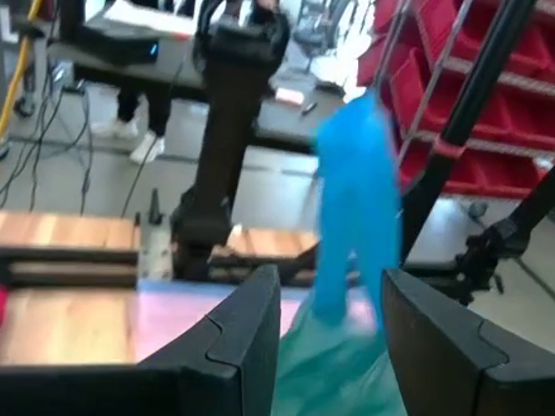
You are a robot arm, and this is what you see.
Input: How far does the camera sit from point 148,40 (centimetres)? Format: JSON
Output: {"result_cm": 86.1}
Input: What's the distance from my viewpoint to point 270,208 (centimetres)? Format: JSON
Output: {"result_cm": 243.2}
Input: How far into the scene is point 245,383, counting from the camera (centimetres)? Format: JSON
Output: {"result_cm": 6.1}
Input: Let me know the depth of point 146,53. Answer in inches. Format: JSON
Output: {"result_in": 34.2}
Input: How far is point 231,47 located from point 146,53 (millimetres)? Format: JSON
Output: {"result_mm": 515}
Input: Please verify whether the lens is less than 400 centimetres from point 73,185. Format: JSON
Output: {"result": true}
